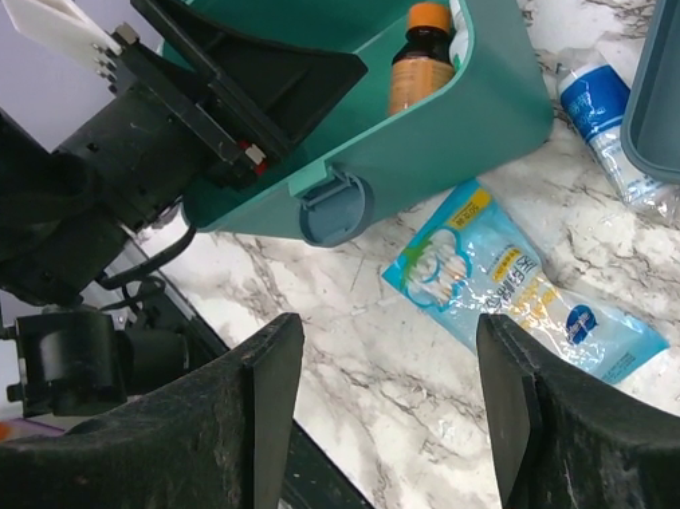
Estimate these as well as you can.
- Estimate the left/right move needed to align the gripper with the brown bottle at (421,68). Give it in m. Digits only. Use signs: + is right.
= +0.015
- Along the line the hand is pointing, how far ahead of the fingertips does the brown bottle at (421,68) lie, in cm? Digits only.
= 22.3
